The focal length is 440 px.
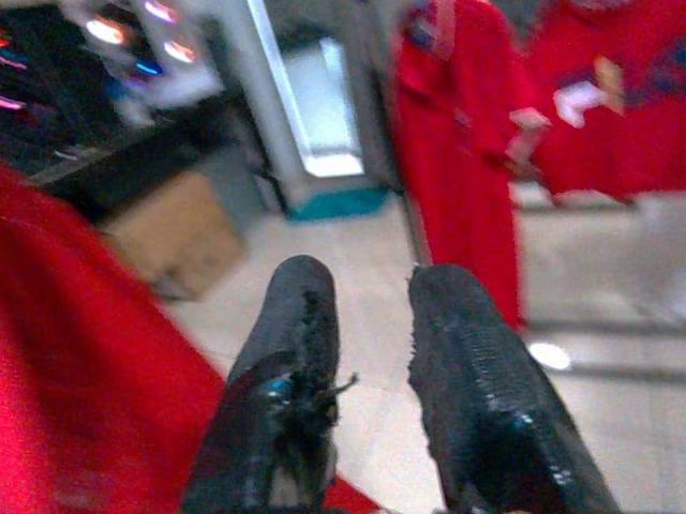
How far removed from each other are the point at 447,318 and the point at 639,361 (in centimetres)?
108.3

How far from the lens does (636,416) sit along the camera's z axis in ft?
2.76

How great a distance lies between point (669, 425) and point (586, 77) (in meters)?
0.67

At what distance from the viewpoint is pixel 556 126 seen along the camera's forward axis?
0.78 metres

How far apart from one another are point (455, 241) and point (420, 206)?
11.9cm

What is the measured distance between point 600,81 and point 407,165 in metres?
0.37

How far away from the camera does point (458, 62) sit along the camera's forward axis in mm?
738

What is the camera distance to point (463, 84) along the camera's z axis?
29.33 inches

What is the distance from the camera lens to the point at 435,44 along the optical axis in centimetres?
76.5

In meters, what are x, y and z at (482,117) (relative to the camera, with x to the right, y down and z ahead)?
(0.247, -0.232, 0.730)

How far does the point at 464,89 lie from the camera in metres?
0.74

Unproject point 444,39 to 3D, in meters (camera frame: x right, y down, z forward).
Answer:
(0.183, -0.370, 0.736)

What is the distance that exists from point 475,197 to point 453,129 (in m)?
0.14

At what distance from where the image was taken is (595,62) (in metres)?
0.73

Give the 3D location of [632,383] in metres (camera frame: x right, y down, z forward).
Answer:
(0.618, 0.275, 0.889)

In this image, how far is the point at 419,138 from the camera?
0.90 metres

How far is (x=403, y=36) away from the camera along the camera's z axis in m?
0.82

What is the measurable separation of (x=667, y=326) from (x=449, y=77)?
0.75m
